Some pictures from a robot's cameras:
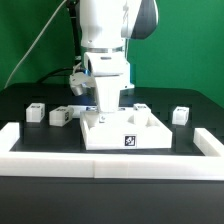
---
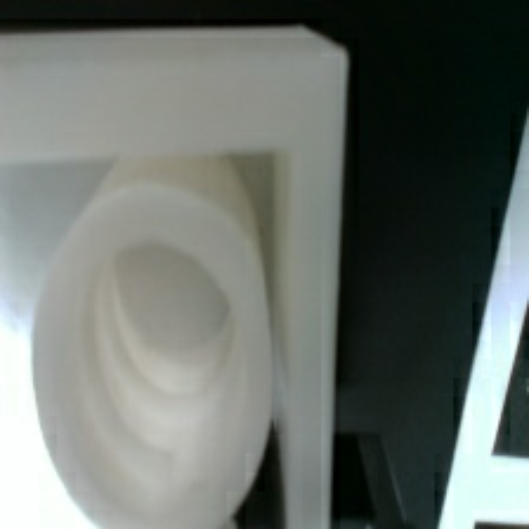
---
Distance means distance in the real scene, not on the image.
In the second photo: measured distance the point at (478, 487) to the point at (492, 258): 1.6 inches
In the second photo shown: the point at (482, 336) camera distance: 3.8 inches
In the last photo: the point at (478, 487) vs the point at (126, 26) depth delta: 1.3 inches
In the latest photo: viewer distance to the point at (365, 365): 3.7 inches
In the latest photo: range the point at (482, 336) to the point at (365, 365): 1.2 inches
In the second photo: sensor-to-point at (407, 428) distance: 3.9 inches
